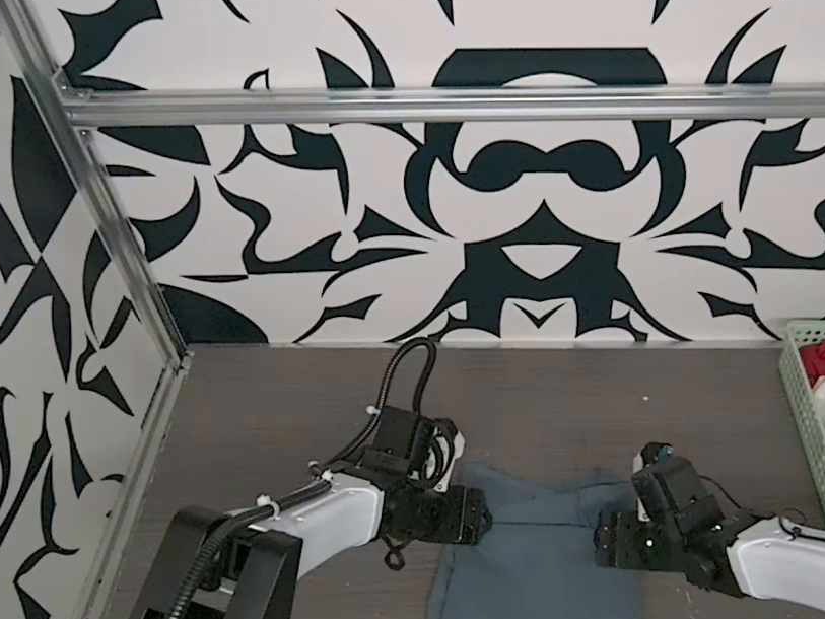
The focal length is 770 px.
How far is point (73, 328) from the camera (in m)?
1.007
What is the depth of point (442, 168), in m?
1.045
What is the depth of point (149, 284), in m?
1.168
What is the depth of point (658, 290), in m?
1.211
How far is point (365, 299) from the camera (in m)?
1.209
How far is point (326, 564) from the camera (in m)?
0.633
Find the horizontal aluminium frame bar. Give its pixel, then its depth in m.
(83, 106), 0.946 m
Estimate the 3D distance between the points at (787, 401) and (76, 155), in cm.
104.1
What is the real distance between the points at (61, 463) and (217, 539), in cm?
57.7
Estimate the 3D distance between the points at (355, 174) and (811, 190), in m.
0.630
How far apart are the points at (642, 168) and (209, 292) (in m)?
0.686
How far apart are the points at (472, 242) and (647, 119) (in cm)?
29.3
